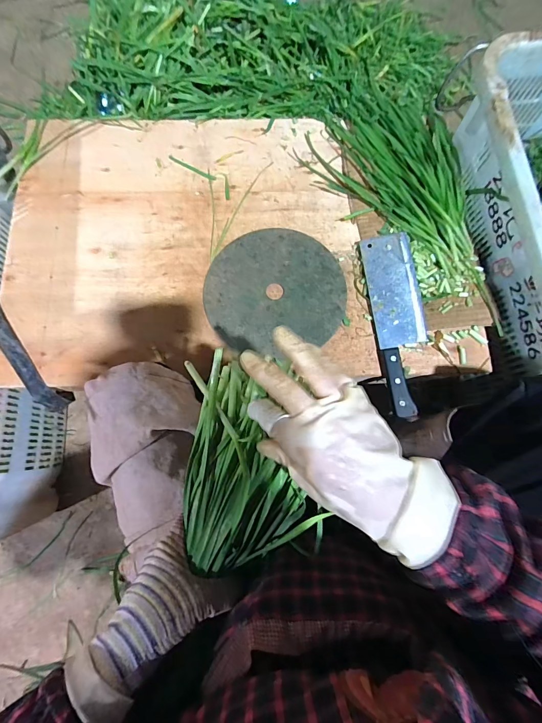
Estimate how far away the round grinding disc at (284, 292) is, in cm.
51.5
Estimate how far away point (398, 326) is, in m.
0.486
